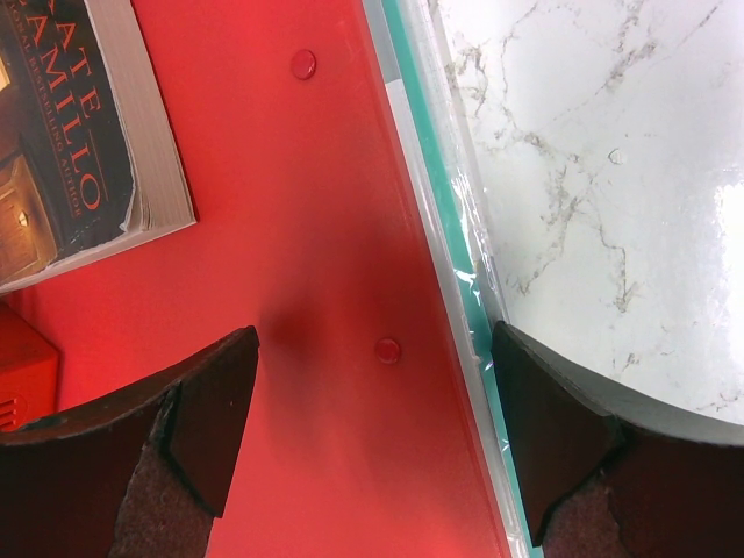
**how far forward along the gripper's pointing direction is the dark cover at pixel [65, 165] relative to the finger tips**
about 5.2 cm

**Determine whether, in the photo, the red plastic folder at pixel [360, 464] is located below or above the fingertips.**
below

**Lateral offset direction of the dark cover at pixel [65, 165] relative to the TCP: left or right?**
left

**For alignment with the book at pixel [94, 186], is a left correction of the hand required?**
yes

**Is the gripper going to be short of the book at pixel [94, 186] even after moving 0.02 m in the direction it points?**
yes

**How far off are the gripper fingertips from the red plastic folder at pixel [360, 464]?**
about 4.7 cm

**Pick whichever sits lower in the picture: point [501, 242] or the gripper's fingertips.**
the gripper's fingertips

